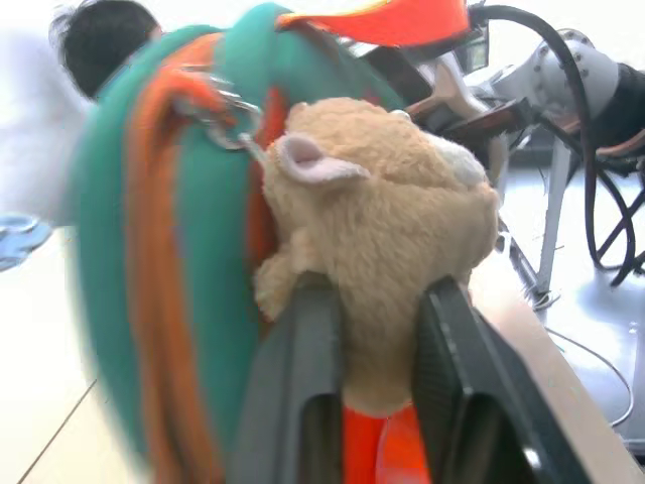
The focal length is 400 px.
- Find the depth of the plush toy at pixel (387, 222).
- 8.1cm
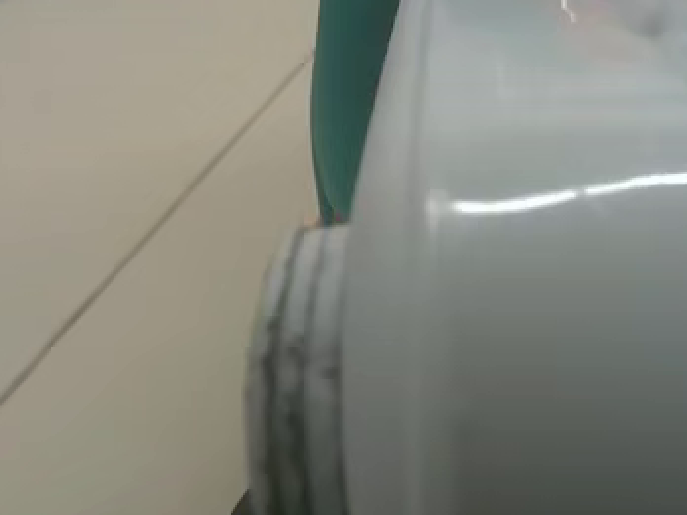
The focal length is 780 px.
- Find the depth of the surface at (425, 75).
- 6.9cm
